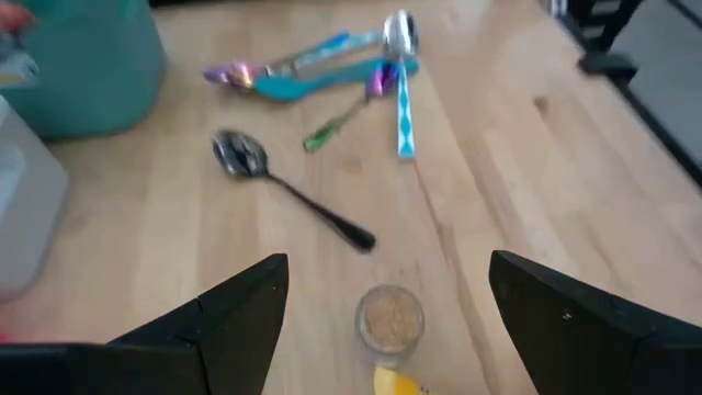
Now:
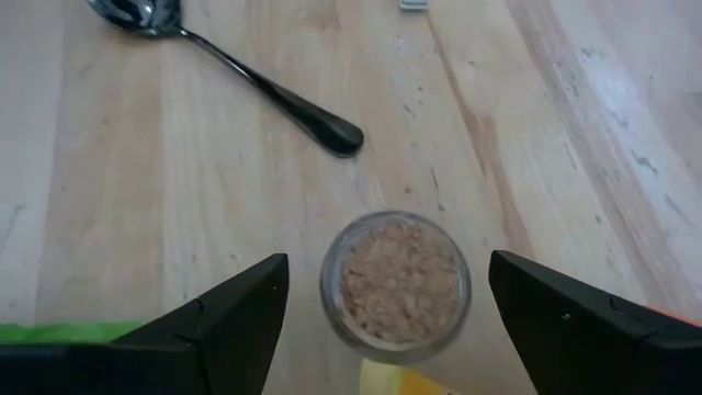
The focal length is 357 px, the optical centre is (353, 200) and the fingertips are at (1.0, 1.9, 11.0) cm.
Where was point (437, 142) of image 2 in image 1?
[419, 242]
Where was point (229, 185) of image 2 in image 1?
[298, 268]
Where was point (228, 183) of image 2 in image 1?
[297, 267]
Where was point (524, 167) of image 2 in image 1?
[472, 259]
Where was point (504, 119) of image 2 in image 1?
[460, 228]
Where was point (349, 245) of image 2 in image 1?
[368, 301]
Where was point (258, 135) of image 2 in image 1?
[315, 238]
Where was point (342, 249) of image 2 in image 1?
[365, 303]
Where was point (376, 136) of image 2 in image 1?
[383, 239]
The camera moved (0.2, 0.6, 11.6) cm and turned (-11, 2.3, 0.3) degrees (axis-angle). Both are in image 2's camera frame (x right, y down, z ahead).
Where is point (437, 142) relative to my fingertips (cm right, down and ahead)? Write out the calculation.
Same point in image 1: (419, 242)
Lens distortion: small
Without the rotation = (419, 242) rotated by (11, -2.3, -0.3) degrees = (404, 173)
Parallax in x = 404 - 437 = -33 px
Pixels from centre = 404 - 353 = 51 px
Depth = (focal length * move right - pixels from centre * move ahead) / parallax = (357 * 0.2 - 51 * 11.6) / (-33) = (71.4 - 591.6) / (-33) = -520.2 / (-33) = 15.8 cm
Right of the camera = (x - centre x) * depth / focal length = (437 - 353) * 15.8 / 357 = 3.7 cm
Down from the camera = (y - centre y) * depth / focal length = (142 - 200) * 15.8 / 357 = -2.6 cm
From the fingertips = (right, down, depth) - fingertips = (3.7, -2.6, 15.8) - (1.0, 1.9, 11.0) = (2.7, -4.5, 4.8) cm
Between the fingers? no
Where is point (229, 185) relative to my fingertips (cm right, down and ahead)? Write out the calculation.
Same point in image 1: (298, 268)
Lens distortion: small
Without the rotation = (298, 268) rotated by (11, -2.3, -0.3) degrees = (284, 199)
Parallax in x = 284 - 229 = 55 px
Pixels from centre = 284 - 353 = -69 px
Depth = (focal length * move right - pixels from centre * move ahead) / parallax = (357 * 0.2 - (-69) * 11.6) / 55 = (71.4 - (-800.4)) / 55 = 871.8 / 55 = 15.9 cm
Right of the camera = (x - centre x) * depth / focal length = (229 - 353) * 15.9 / 357 = -5.5 cm
Down from the camera = (y - centre y) * depth / focal length = (185 - 200) * 15.9 / 357 = -0.7 cm
From the fingertips = (right, down, depth) - fingertips = (-5.5, -0.7, 15.9) - (1.0, 1.9, 11.0) = (-6.5, -2.6, 4.9) cm
Between the fingers? no
